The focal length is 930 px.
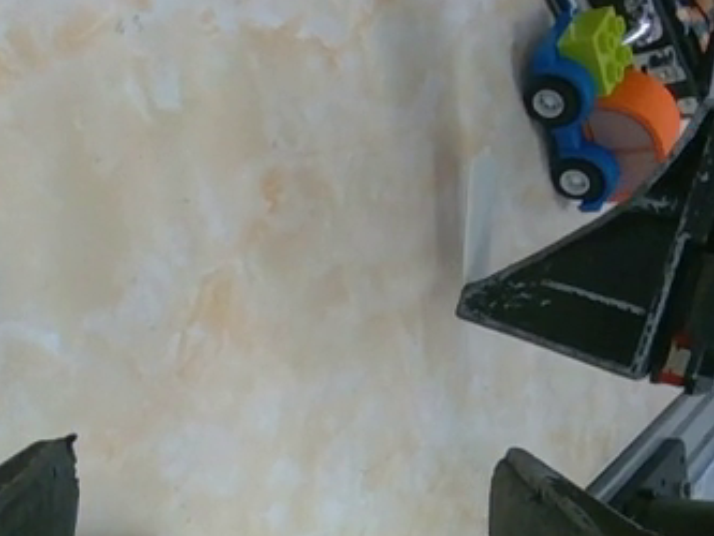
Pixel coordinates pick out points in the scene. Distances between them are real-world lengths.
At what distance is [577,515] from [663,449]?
56.3cm

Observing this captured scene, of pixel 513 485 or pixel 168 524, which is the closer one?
pixel 513 485

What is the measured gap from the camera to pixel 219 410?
11.65 inches

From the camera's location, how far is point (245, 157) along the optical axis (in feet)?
1.02

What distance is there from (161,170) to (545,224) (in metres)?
0.27

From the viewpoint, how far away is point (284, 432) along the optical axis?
0.32 m

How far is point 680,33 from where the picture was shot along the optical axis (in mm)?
556

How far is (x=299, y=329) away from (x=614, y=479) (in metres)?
0.32

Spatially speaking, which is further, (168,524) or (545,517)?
(168,524)

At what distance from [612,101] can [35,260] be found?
326mm

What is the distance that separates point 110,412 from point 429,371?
177 millimetres

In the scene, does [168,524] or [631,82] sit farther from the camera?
[631,82]

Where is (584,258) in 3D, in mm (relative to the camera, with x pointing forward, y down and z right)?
(360, -3, 85)

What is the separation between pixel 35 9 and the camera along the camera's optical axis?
24.4 cm

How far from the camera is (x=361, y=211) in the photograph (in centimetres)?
36.3

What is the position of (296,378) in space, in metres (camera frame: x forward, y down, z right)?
(0.328, 0.040, -0.022)

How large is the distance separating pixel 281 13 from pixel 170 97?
0.07 m

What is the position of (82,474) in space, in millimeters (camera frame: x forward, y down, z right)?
(250, 58, -77)

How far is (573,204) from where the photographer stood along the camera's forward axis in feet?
1.74

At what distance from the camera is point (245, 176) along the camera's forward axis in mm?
310

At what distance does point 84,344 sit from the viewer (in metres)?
0.25

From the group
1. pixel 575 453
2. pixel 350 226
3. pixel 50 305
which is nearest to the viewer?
pixel 50 305

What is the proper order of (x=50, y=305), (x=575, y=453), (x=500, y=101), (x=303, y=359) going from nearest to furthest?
(x=50, y=305)
(x=303, y=359)
(x=500, y=101)
(x=575, y=453)
